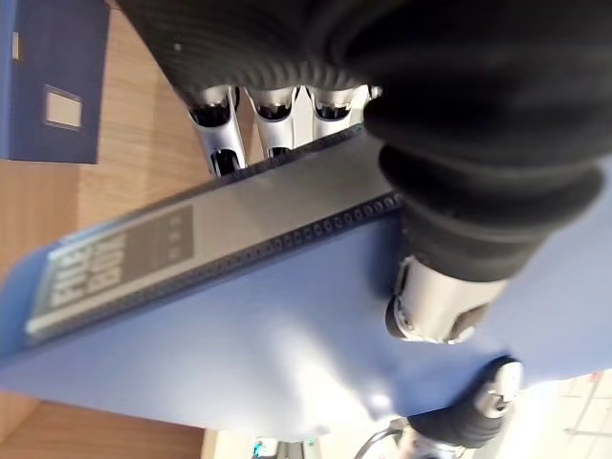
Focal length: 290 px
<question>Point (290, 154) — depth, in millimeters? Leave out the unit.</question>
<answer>104</answer>
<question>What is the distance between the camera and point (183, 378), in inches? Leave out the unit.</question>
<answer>4.6</answer>
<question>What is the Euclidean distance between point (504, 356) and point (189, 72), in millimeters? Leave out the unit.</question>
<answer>198</answer>
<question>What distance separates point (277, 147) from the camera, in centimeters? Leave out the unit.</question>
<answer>15.8</answer>
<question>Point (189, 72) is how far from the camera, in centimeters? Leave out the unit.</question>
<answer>7.5</answer>
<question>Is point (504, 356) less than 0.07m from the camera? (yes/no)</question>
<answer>no</answer>
